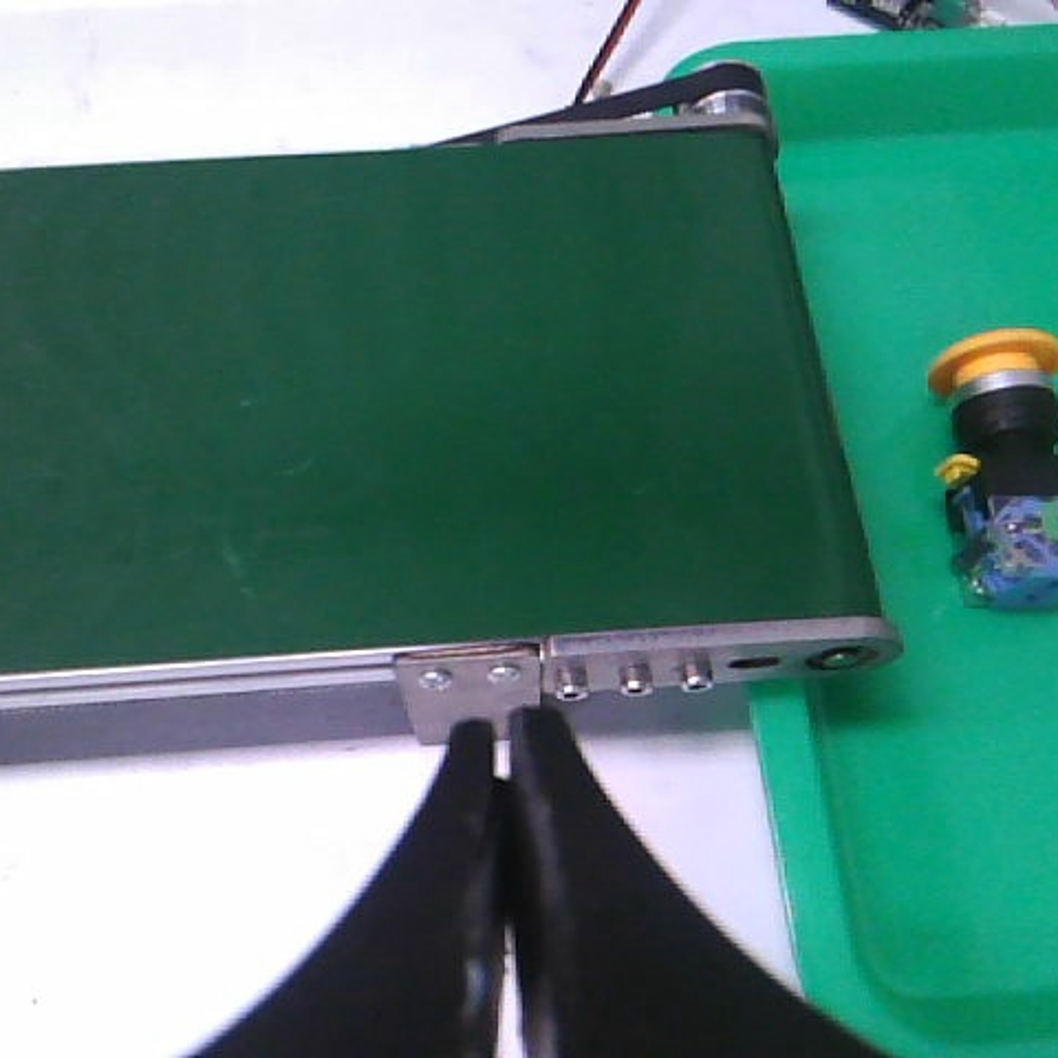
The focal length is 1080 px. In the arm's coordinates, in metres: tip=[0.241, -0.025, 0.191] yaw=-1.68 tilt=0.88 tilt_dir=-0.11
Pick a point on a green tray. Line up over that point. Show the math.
Green tray: pixel (992, 803)
Where the gripper would land: (527, 990)
Error right in the picture ≈ 0.124 m
Error up in the picture ≈ 0.044 m
Picture right, in the arm's axes = (cos(yaw), sin(yaw)) = (cos(-1.68), sin(-1.68)) = (-0.109, -0.994)
Picture up, in the arm's axes = (-sin(yaw), cos(yaw)) = (0.994, -0.109)
Move = error right × picture right + error up × picture up = 0.124 × (-0.109, -0.994) + 0.044 × (0.994, -0.109) = (0.030, -0.128) m
New position = tip + move = (0.241, -0.025) + (0.030, -0.128) = (0.271, -0.153) m
Distance to move = √(0.030² + (-0.128)²) = 0.131 m
Lined up before the move (within 0.02 m)? 0.131 ≥ 0.02, so no
